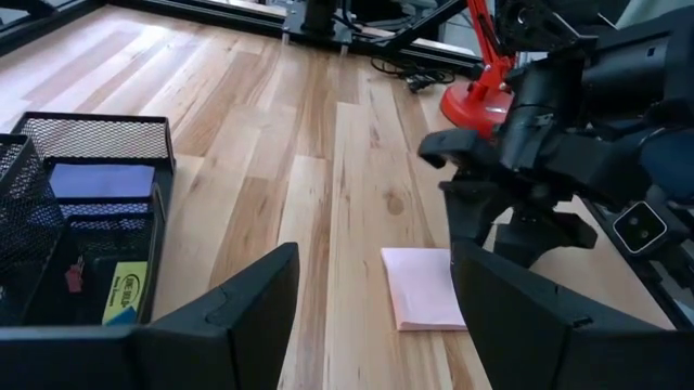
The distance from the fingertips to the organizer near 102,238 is 9.2 in.
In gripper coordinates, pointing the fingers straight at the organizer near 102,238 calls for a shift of 7.4 in to the left and 2.3 in down.
